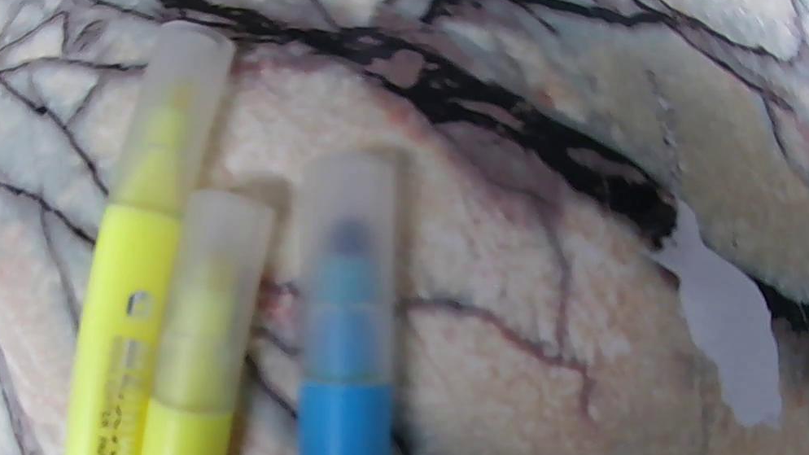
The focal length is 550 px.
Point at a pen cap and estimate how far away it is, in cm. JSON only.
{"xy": [223, 244], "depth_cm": 8.9}
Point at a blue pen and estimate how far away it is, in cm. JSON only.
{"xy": [350, 192], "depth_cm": 9.0}
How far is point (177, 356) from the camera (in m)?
0.085
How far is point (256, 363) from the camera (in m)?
0.096
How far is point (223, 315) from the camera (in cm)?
8.8
